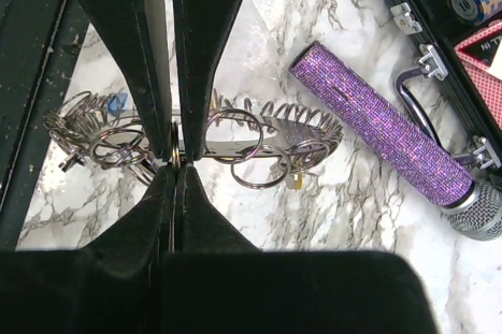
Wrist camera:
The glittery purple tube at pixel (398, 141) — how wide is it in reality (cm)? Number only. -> 3.7
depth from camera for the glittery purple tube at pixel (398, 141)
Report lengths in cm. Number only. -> 35.8
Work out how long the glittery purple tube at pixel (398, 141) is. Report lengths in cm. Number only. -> 18.5
